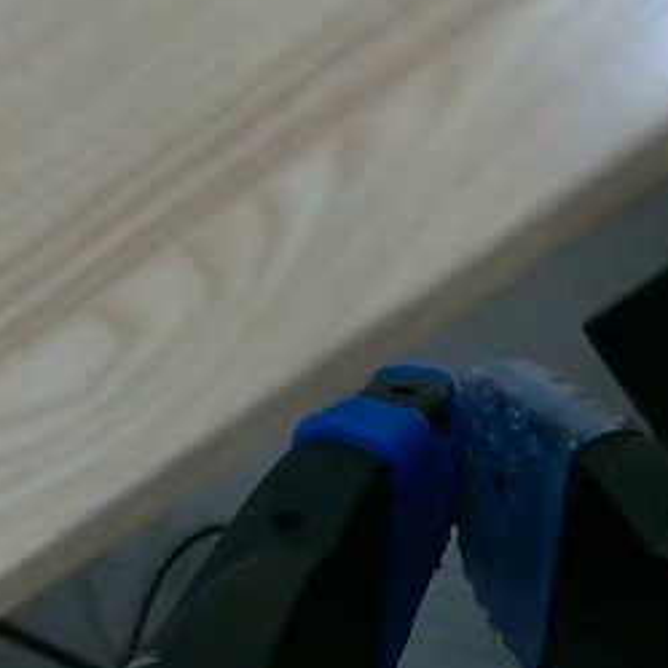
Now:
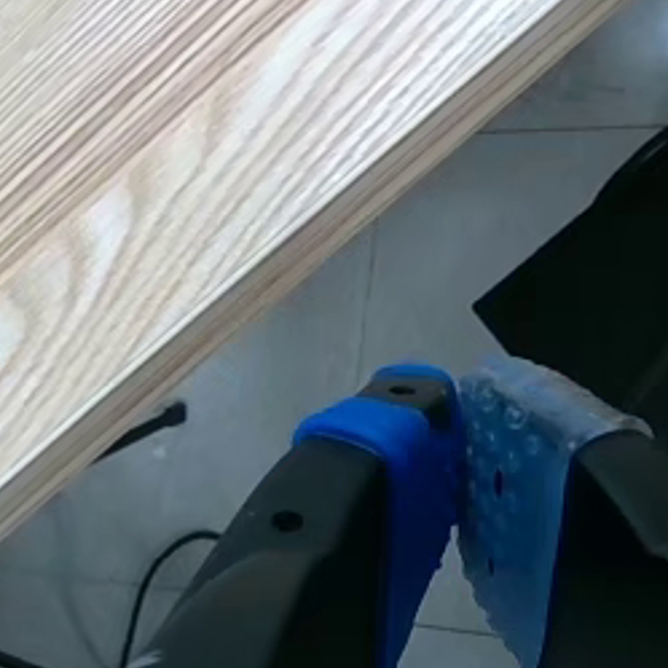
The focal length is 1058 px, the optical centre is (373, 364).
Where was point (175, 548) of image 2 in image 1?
[191, 542]
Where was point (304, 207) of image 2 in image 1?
[539, 193]
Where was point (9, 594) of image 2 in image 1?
hidden
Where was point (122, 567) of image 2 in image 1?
[144, 552]
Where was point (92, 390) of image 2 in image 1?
[281, 366]
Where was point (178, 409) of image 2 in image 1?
hidden
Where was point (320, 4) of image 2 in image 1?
out of view
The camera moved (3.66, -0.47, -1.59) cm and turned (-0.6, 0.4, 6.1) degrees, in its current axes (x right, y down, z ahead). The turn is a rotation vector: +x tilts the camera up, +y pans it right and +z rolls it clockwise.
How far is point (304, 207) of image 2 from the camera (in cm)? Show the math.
In image 1: (539, 193)
Lens distortion: small
With the camera's turn undone = (539, 193) rotated by (0.6, -0.4, -6.1) degrees = (512, 166)
Disparity in x = 512 - 304 = 208 px
Pixels from centre = 512 - 373 = 139 px
Depth = (focal length · move right - pixels from centre · move ahead) / disparity = (1058 · 3.66 - 139 · (-1.59)) / 208 = (3872.28 - (-221.01)) / 208 = 4093.29 / 208 = 19.7 cm
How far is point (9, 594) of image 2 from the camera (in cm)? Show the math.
In image 1: hidden, so can't triangulate
Depth by eye ≈ 104.4 cm
